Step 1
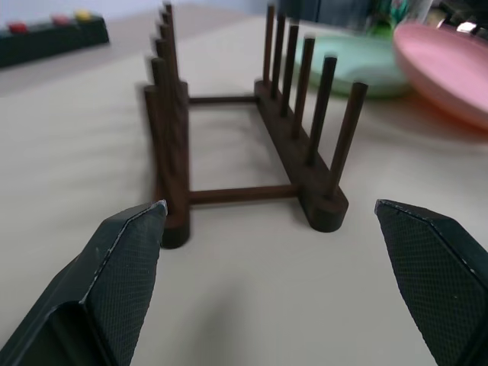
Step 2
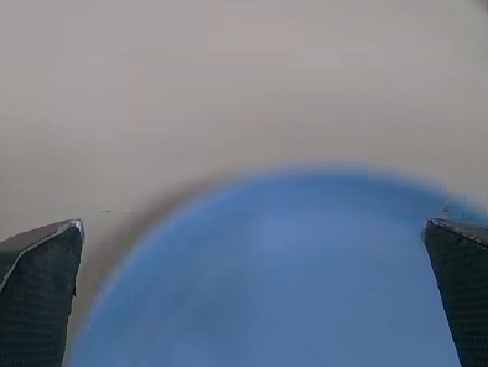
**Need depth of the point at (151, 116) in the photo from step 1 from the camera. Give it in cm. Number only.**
15.5

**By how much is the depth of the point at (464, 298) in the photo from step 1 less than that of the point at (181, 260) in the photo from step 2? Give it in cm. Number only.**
10.0

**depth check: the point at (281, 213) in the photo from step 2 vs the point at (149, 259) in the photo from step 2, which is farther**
point at (281, 213) in the photo from step 2

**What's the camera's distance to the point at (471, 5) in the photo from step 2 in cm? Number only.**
31.9

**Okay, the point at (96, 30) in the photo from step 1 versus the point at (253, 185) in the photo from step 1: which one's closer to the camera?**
point at (253, 185) in the photo from step 1

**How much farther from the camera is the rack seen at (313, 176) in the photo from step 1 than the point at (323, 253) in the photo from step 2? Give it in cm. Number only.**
2.9

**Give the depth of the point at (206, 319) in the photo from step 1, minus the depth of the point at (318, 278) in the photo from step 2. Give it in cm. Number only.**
-3.4

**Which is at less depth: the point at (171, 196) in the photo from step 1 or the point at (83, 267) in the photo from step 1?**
point at (83, 267) in the photo from step 1

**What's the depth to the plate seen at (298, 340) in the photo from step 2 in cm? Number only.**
16.3

